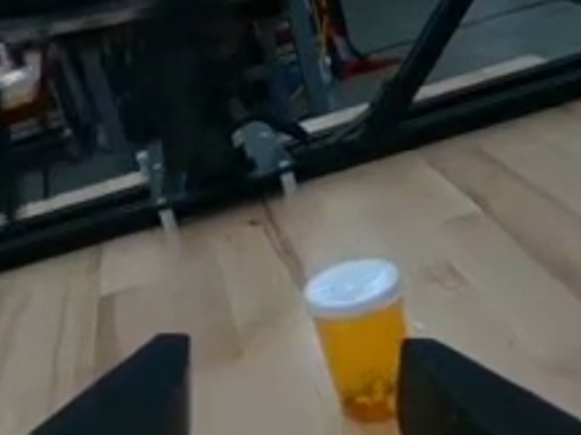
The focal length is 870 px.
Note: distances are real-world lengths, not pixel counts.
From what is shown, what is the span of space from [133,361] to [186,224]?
2.143 feet

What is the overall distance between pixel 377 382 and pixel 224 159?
0.378 metres

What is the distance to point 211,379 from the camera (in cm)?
49.5

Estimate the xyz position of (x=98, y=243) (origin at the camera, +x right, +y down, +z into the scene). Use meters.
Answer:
(-0.170, 0.023, 0.757)

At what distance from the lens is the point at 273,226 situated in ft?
2.287

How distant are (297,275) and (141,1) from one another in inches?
11.95

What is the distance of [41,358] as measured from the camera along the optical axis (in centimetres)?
57.0

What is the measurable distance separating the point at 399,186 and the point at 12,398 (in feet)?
1.139

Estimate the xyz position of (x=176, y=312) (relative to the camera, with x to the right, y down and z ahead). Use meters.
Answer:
(-0.079, 0.065, 0.588)

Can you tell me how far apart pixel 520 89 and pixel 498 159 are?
12.6 cm

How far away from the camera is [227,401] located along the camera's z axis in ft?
1.539

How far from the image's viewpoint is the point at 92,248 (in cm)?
75.2

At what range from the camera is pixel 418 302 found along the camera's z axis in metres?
0.524

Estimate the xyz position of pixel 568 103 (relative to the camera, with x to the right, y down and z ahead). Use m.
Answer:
(0.250, -0.103, 0.807)

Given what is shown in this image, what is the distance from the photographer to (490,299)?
1.654ft

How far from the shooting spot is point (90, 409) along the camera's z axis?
81 millimetres

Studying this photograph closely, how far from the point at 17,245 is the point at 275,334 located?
32.9 centimetres

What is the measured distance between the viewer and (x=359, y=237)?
63.2 cm
